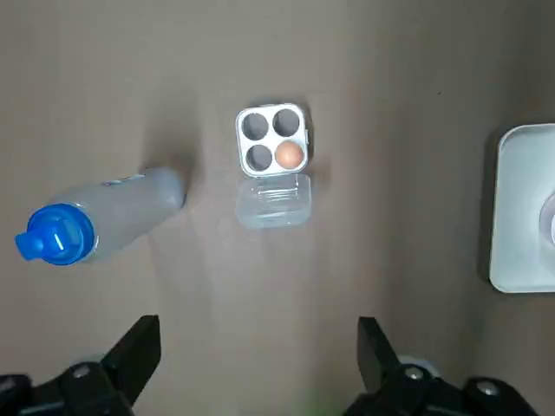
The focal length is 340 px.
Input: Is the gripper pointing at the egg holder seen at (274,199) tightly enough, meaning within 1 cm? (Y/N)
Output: N
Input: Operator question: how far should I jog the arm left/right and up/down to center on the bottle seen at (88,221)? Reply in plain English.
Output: Getting the TCP in line with the bottle seen at (88,221) takes 18.9 cm to the left and 1.8 cm up.
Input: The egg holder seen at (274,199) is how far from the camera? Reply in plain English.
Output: The camera is separated from the egg holder seen at (274,199) by 52.0 cm.
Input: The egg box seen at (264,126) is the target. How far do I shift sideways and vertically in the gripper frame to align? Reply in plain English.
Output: The sideways and vertical offset from the gripper's axis to the egg box seen at (264,126) is 2.0 cm to the left and 13.7 cm up.
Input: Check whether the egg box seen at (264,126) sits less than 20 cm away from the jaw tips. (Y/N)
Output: N
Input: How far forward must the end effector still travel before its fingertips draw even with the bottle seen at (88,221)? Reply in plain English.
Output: The gripper's remaining advance to be level with the bottle seen at (88,221) is 18.5 cm.
